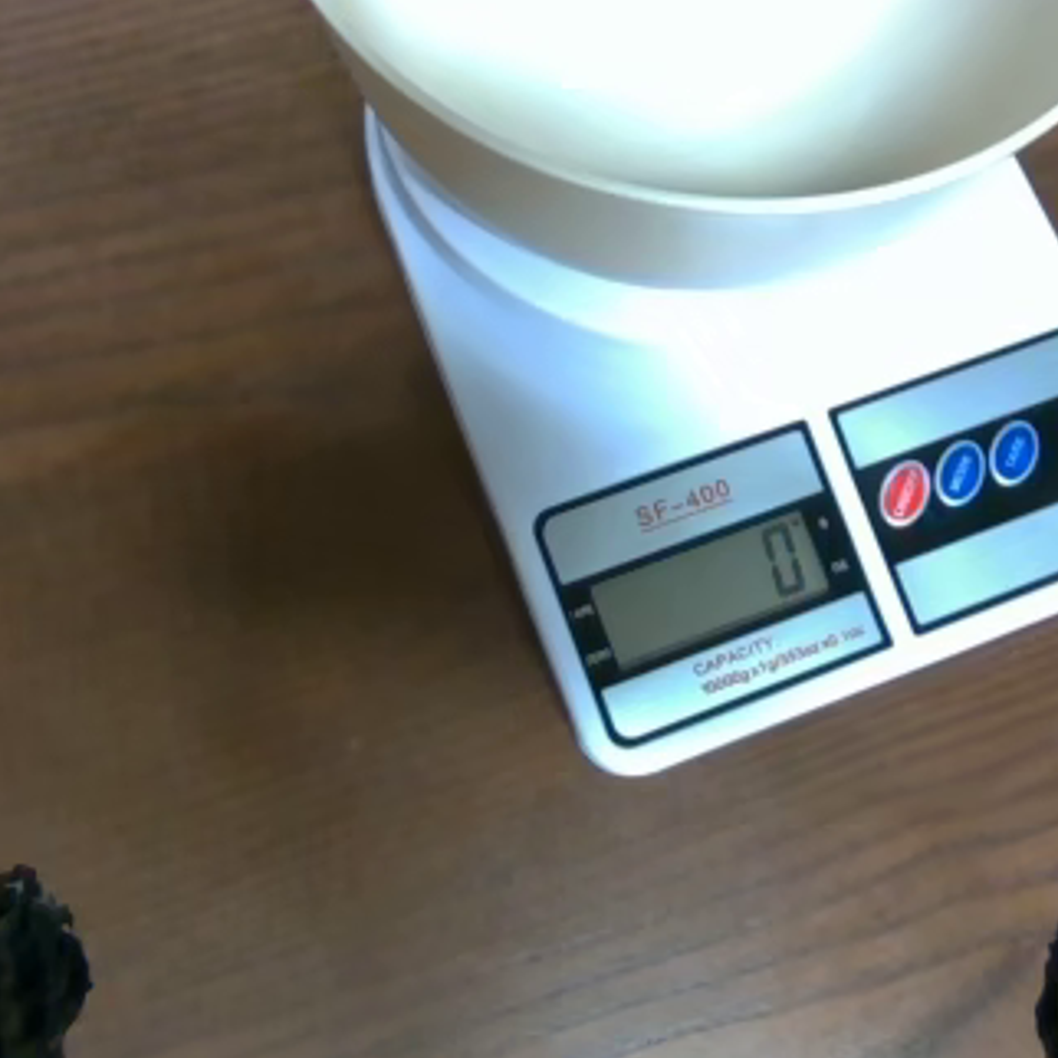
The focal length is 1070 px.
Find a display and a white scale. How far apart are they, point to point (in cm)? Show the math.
Display: pixel (698, 593), depth ≈ 23.9 cm
White scale: pixel (819, 471), depth ≈ 24.5 cm
Difference across the image ≈ 4.0 cm
Depth difference = 24.5 - 23.9 = 0.6 cm
Straight-line distance = √(difference across the image² + depth difference²) = √(4.0² + 0.6²) = 4.0 cm
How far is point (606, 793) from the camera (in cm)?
24.4
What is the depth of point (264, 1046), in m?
0.228
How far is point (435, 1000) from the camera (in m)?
0.232
